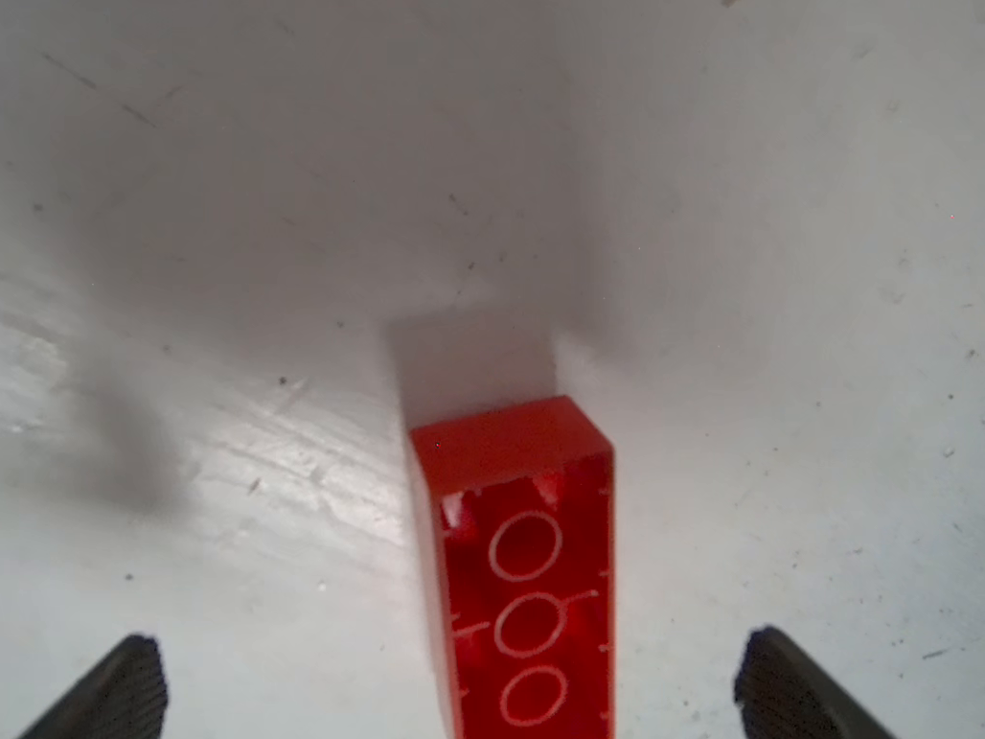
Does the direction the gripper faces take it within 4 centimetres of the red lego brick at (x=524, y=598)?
yes

